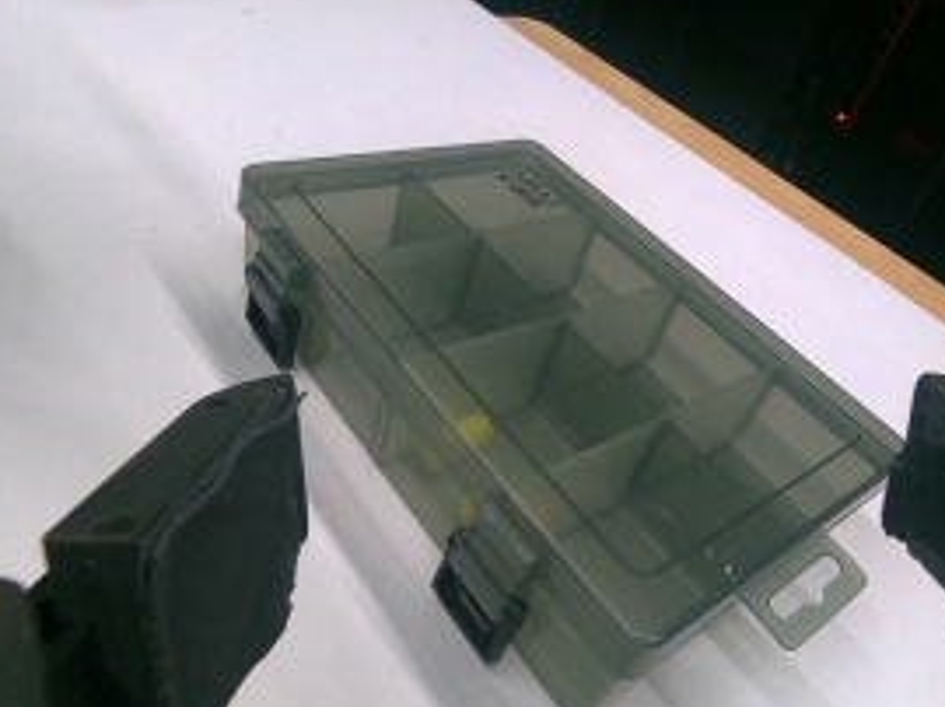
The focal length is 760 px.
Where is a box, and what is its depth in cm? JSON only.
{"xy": [624, 460], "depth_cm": 22.1}
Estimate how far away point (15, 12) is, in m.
0.379
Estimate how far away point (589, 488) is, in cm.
21.9
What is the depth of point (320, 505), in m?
0.218
